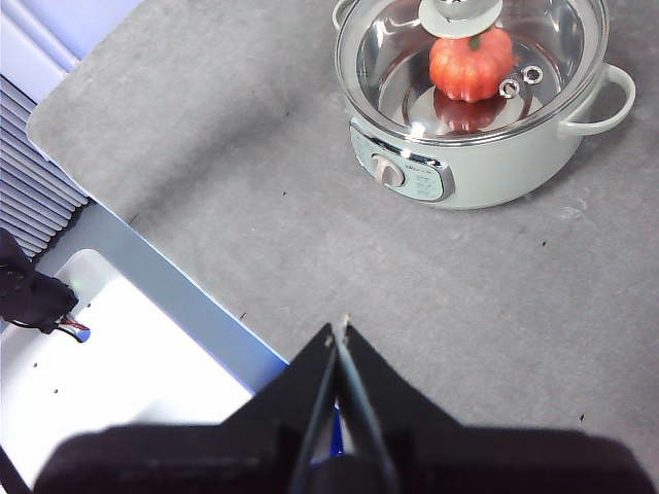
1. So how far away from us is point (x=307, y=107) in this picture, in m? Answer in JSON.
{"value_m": 0.624}
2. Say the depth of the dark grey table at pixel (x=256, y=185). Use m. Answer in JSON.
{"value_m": 0.594}
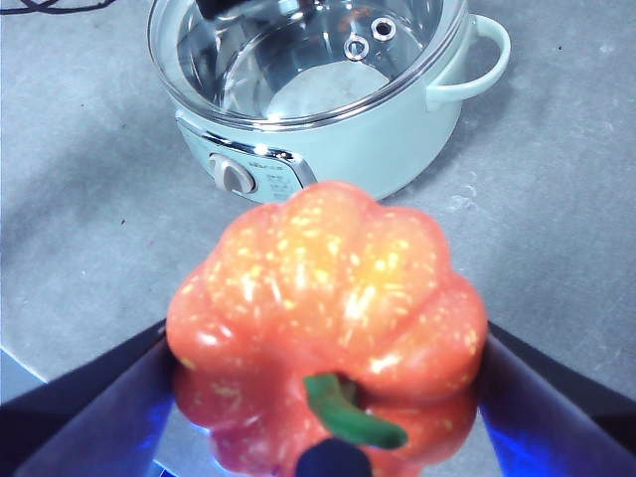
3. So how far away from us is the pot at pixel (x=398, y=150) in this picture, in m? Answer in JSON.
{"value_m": 0.333}
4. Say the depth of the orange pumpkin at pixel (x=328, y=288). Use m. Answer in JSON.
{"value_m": 0.089}
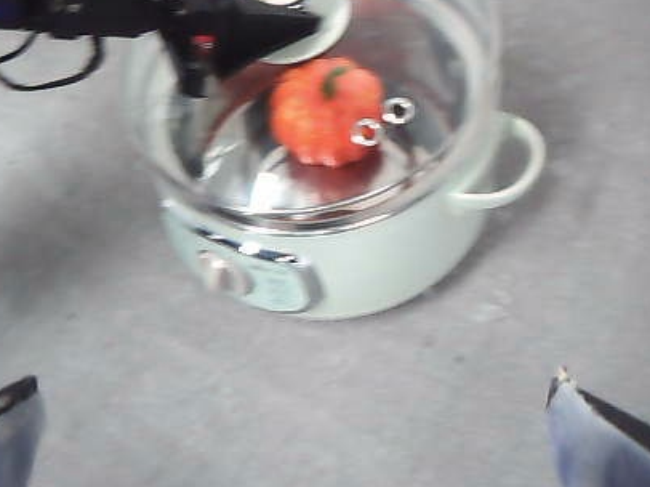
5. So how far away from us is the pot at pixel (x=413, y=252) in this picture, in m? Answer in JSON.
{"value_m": 0.462}
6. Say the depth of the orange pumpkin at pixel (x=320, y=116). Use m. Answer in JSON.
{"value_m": 0.509}
